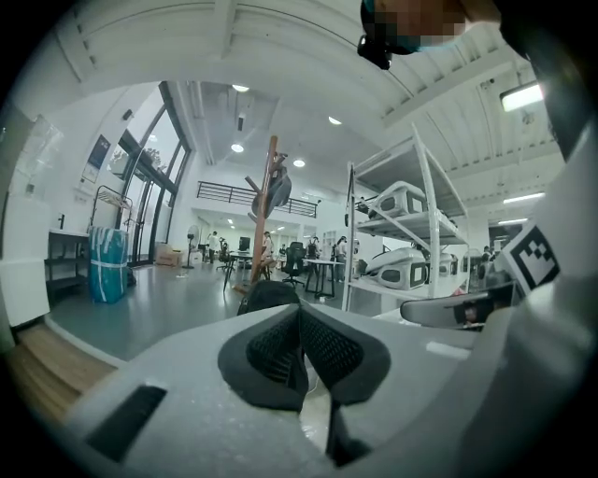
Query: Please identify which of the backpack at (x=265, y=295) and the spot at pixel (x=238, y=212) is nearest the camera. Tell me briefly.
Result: That's the backpack at (x=265, y=295).
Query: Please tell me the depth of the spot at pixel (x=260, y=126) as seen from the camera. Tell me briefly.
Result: Somewhere near 13.1 feet.
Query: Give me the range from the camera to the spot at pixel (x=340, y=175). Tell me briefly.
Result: That's 20.2 feet.
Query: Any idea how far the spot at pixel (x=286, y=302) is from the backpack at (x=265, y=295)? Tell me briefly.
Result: Just about 0.3 feet.
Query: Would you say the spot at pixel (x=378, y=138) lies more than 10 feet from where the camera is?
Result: no
